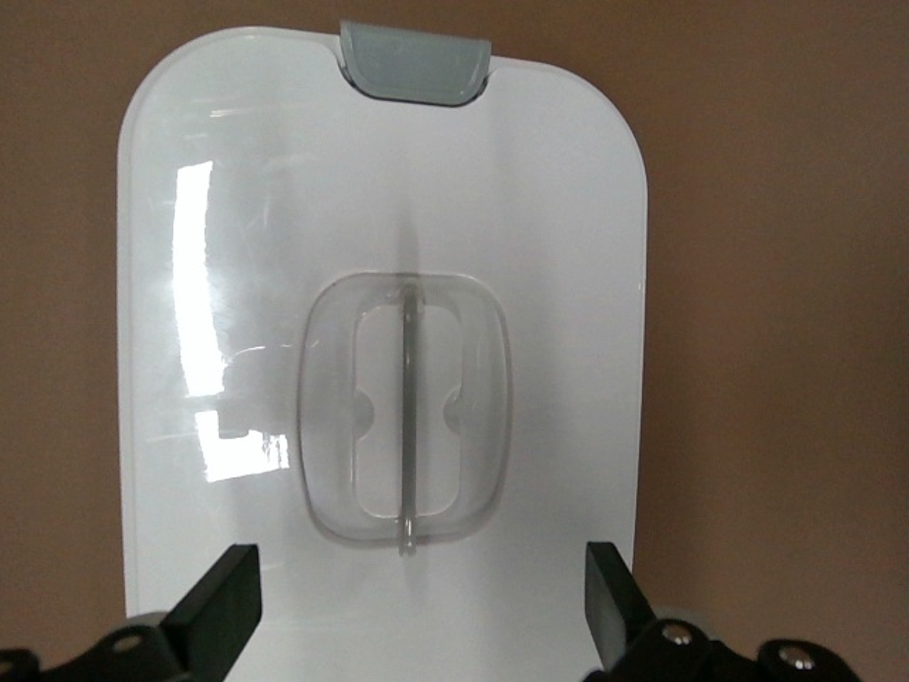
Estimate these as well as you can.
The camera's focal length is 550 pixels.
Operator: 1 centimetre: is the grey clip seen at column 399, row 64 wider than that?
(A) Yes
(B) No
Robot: A
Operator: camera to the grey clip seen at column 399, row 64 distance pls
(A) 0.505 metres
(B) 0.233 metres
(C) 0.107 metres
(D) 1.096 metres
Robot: B
